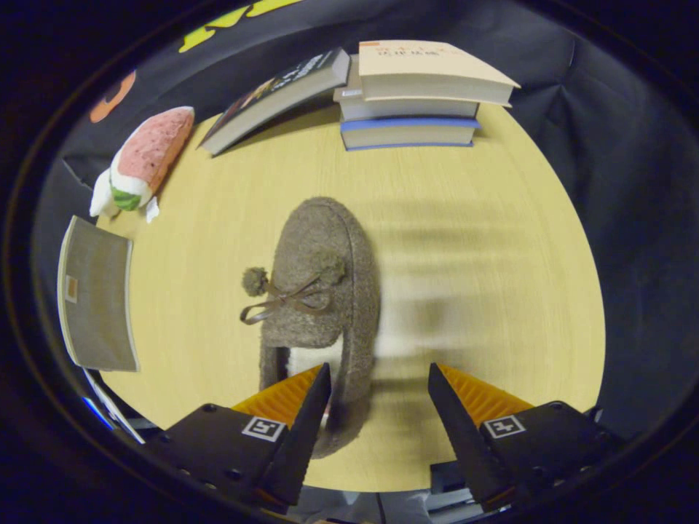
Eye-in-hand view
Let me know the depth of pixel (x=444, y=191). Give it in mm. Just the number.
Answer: 225
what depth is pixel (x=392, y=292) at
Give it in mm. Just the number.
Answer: 201
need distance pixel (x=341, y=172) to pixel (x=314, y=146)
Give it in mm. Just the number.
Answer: 75
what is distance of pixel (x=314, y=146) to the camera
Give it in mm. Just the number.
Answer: 281
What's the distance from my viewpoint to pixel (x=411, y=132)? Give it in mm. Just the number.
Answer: 235
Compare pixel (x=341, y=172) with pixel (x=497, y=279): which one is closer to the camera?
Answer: pixel (x=497, y=279)
